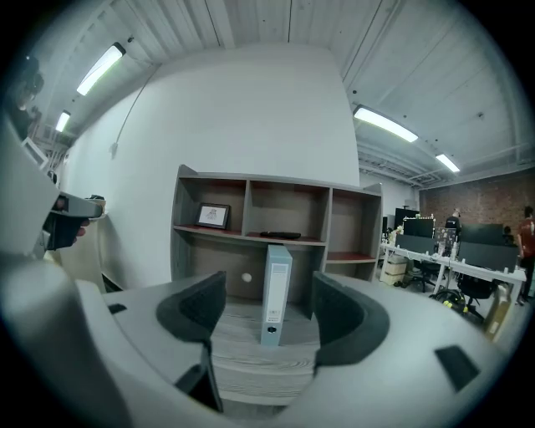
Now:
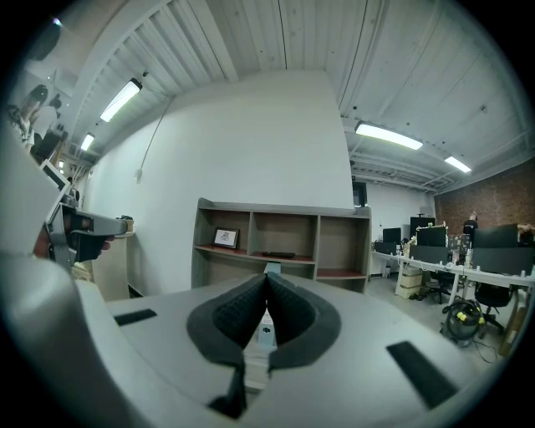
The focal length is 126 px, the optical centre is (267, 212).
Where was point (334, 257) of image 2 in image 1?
[340, 239]
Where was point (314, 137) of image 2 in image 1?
[319, 108]
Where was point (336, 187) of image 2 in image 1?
[342, 162]
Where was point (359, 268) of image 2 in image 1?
[366, 252]
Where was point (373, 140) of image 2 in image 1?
[369, 127]
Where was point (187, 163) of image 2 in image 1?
[169, 130]
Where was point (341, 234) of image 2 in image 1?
[348, 213]
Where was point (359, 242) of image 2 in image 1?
[365, 224]
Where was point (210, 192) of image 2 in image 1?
[194, 162]
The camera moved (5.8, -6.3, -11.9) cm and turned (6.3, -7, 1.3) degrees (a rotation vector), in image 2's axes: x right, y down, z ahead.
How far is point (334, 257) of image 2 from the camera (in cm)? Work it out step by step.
Match in image 1: (340, 239)
Lens distortion: too large to triangulate
Depth ≈ 60.0 cm
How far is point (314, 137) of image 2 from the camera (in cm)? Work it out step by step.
Match in image 1: (319, 108)
Lens distortion: too large to triangulate
Depth ≈ 73.7 cm
